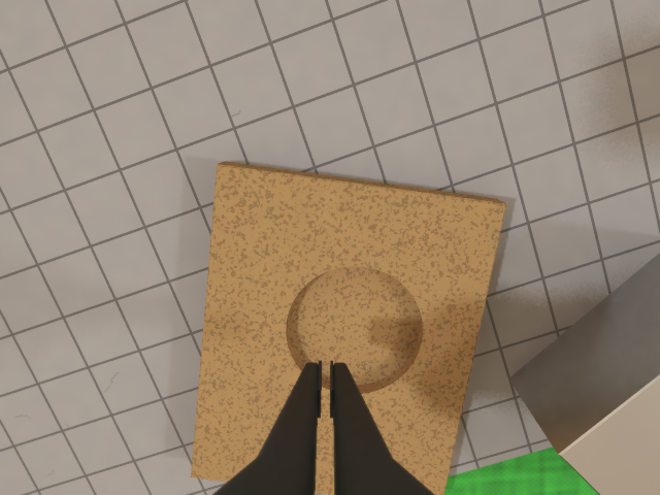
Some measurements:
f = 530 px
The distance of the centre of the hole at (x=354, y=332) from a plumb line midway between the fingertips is 1 centimeter.
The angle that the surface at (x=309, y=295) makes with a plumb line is 90°.
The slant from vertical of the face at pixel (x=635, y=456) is 90°.
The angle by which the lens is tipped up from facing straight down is 14°.
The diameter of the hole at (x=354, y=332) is 5 centimeters.
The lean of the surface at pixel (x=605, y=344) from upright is 0°.
